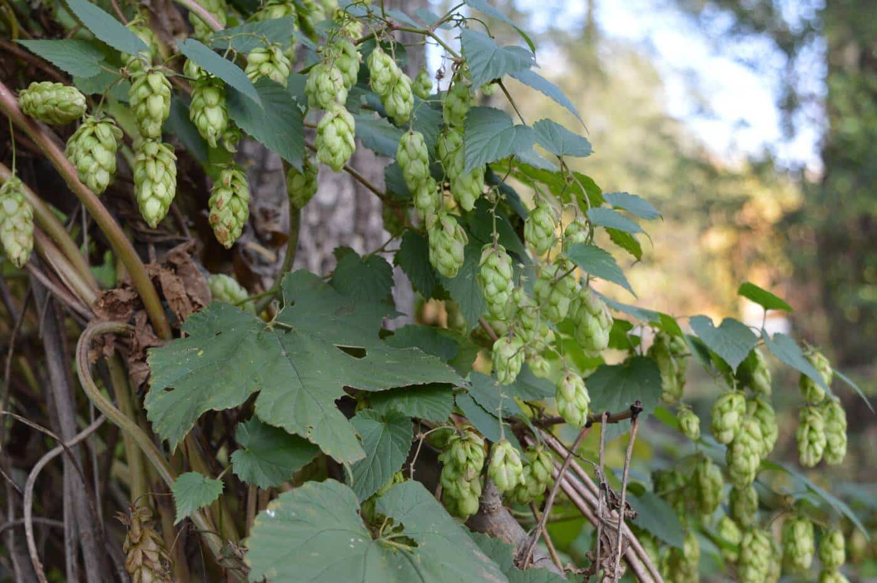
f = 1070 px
real length of the green hop cone at (155, 180) = 3.9 cm
3D dist the dark green leaf at (379, 449) to the green hop cone at (155, 180) = 15.6 cm
the green hop cone at (155, 180) width across = 1.8 cm
true width of the dark green leaf at (379, 449) = 3.0 cm
